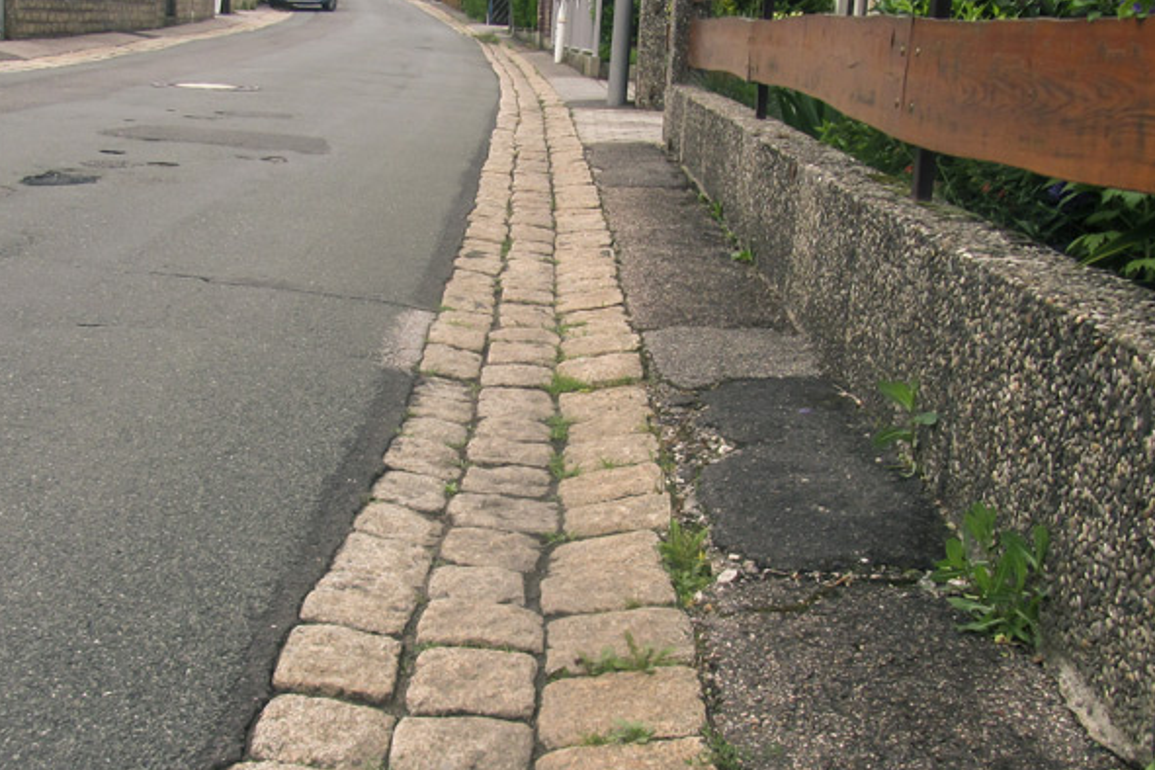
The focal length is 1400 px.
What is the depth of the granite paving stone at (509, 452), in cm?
432.4
